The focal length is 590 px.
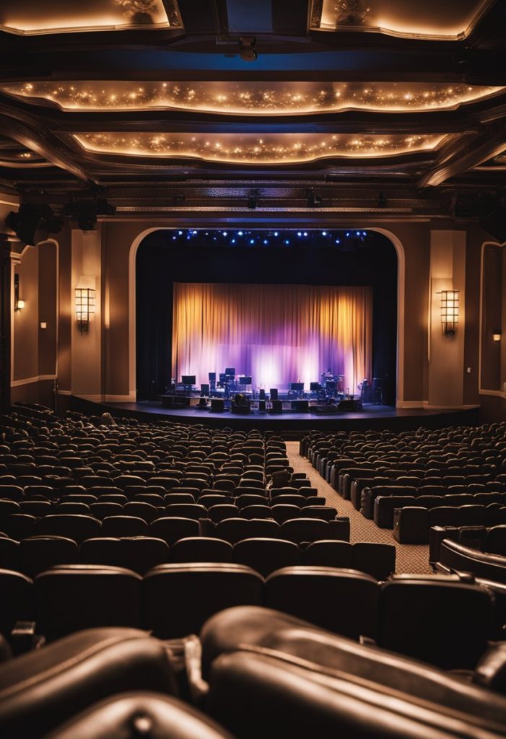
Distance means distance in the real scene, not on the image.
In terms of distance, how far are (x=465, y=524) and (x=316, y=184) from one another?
42.0 ft

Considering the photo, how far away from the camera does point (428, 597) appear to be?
2.36 meters

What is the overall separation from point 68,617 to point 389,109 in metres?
11.9

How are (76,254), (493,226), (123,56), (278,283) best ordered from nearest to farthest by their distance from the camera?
(123,56)
(493,226)
(76,254)
(278,283)

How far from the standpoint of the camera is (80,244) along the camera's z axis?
1939 cm

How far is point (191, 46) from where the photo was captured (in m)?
8.47

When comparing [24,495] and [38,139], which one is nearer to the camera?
[24,495]

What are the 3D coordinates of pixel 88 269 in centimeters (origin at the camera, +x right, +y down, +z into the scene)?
(-544, -330, 1938)

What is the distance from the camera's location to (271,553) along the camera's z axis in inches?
151

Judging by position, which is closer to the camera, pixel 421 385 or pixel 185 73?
pixel 185 73

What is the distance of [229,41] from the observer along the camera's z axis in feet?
27.0

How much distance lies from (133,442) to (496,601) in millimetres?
9153

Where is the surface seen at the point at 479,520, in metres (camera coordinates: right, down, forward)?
(2.51, 1.67, 6.49)

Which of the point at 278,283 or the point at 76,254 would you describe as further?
the point at 278,283

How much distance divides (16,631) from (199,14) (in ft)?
25.1

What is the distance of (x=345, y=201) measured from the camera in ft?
58.9

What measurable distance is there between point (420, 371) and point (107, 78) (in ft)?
45.3

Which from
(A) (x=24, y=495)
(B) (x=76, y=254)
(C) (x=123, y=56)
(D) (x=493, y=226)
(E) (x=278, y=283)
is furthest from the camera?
(E) (x=278, y=283)

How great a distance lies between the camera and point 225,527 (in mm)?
4855

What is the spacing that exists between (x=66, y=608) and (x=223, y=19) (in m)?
7.57

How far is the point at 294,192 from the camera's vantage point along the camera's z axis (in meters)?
17.8

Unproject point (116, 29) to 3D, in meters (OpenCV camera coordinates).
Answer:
(-1.91, -4.76, 8.22)

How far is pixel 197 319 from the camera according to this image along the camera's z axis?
24.7 meters
